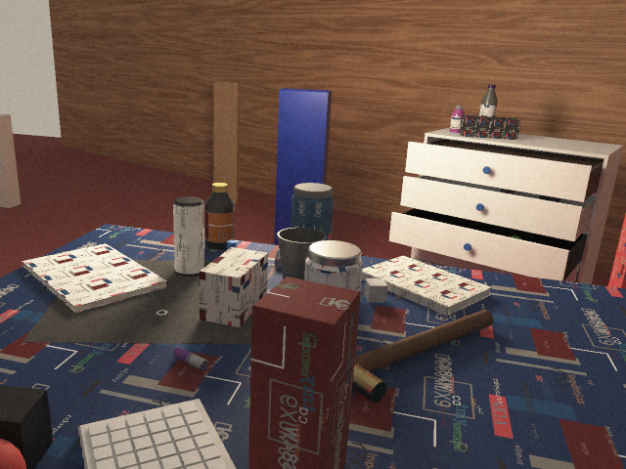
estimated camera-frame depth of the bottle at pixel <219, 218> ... 1091 mm
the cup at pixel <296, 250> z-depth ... 929 mm
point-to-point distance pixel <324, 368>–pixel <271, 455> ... 110 mm
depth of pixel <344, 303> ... 469 mm
